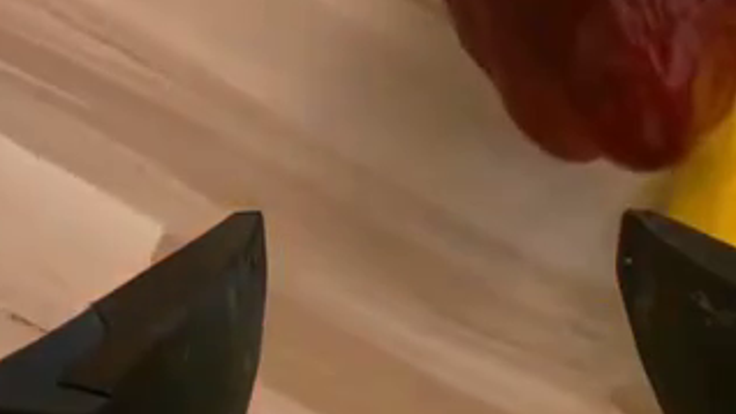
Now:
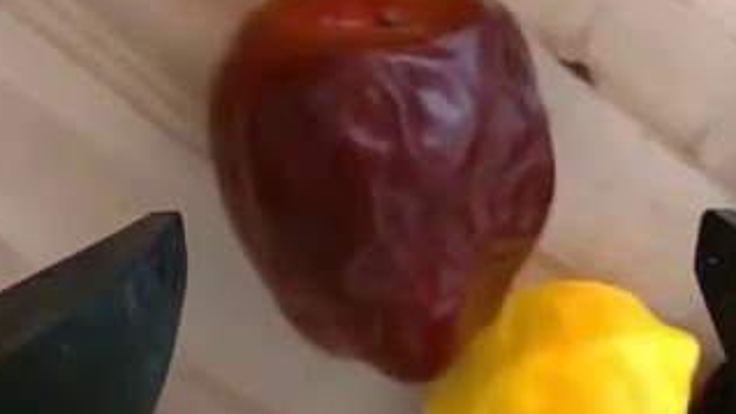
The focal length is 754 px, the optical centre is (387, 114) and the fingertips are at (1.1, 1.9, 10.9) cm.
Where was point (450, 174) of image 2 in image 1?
out of view
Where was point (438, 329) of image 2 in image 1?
[674, 104]
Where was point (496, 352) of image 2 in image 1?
[735, 148]
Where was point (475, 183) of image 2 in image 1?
out of view
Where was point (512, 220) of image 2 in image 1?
out of view
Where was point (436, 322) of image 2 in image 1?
[671, 95]
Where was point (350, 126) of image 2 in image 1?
out of view
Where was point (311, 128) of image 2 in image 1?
out of view
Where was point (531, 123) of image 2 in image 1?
out of view
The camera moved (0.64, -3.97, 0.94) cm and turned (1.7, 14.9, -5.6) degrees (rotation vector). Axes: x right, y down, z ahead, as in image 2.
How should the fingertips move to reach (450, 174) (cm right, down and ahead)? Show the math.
Match in image 1: out of view, so can't triangulate
Depth by eye ≈ 14.8 cm
Right of the camera = (x − centre x) × depth / focal length = (450 − 387) × 14.8 / 754 = 1.2 cm
Down from the camera = (y − centre y) × depth / focal length = (174 − 114) × 14.8 / 754 = 1.2 cm
Offset = (right, down, depth) − fingertips = (1.2, 1.2, 14.8) − (1.1, 1.9, 10.9) = (0.1, -0.7, 3.9) cm
Between the fingers? no
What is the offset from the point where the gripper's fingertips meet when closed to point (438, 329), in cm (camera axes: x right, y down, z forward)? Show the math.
Match in image 1: (674, 104)
Lens distortion: small
Without the rotation = (674, 104) rotated by (-1.7, -14.9, 5.6) degrees = (464, 144)
Shift in y = 144 − 329 = -185 px
Pixels from centre = 144 − 114 = 30 px
Depth = (focal length × move down − pixels from centre × move ahead) / shift = (754 × (-3.97) − 30 × 0.94) / (-185) = (-2993.38 − 28.2) / (-185) = -3021.58 / (-185) = 16.3 cm
Right of the camera = (x − centre x) × depth / focal length = (438 − 387) × 16.3 / 754 = 1.1 cm
Down from the camera = (y − centre y) × depth / focal length = (329 − 114) × 16.3 / 754 = 4.6 cm
Offset = (right, down, depth) − fingertips = (1.1, 4.6, 16.3) − (1.1, 1.9, 10.9) = (0.0, 2.7, 5.4) cm
Between the fingers? no
